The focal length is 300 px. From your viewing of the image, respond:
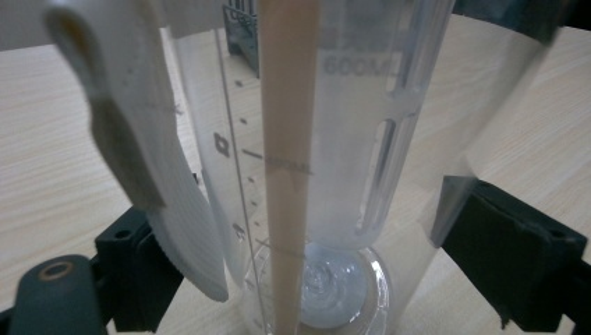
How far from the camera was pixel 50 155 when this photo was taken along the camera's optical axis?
0.671 feet

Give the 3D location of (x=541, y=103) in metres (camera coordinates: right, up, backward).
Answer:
(0.227, 0.058, -0.274)

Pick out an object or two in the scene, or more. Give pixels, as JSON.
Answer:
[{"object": "cup", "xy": [349, 140]}]

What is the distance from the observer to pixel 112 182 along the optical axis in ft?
0.620

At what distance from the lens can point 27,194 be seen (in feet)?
0.583

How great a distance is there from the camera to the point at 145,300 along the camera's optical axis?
6.8 centimetres

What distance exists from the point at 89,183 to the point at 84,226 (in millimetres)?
34

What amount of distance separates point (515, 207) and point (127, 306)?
0.093 metres

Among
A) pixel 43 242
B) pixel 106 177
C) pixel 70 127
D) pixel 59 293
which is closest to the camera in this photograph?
pixel 59 293

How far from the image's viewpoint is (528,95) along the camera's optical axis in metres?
0.288

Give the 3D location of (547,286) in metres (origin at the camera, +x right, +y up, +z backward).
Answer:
(0.054, -0.025, -0.063)

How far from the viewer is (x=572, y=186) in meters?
0.188

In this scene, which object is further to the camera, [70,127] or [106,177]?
[70,127]

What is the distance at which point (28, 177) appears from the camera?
7.39 inches

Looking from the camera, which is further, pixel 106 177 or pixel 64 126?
pixel 64 126

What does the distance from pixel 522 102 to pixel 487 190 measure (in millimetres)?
257

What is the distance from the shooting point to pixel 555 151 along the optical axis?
0.215 metres

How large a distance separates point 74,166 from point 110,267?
0.172 m
